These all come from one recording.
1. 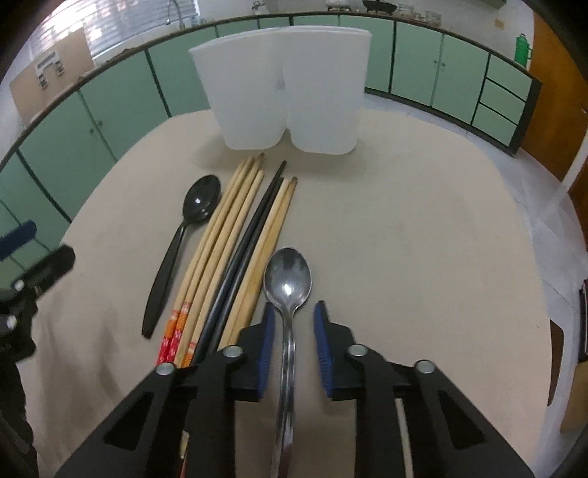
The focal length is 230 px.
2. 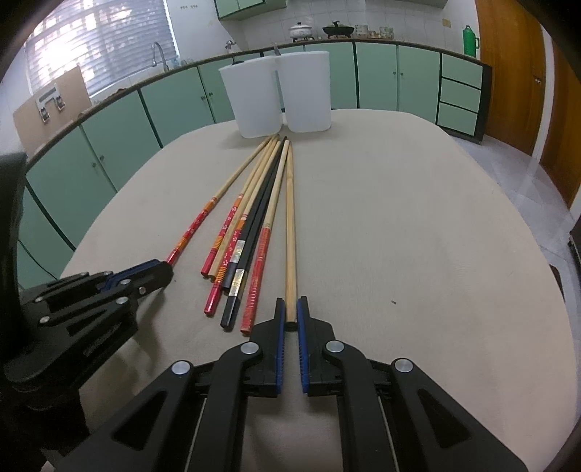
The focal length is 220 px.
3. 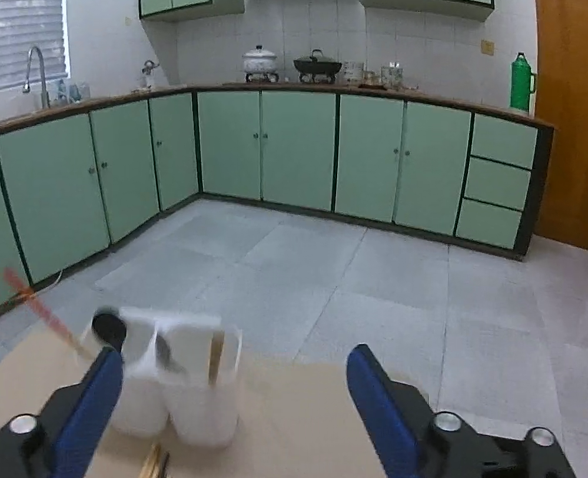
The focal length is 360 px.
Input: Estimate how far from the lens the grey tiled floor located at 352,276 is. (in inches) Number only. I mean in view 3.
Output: 62.5
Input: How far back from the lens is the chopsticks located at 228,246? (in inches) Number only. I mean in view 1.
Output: 5.9
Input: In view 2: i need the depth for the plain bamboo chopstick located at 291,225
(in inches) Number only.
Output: 6.3
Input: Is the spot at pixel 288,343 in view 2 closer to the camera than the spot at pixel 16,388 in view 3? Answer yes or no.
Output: Yes
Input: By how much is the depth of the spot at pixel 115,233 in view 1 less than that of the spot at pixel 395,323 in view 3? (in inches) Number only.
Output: 44.2
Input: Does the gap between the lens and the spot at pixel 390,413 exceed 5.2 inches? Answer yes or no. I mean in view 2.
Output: No
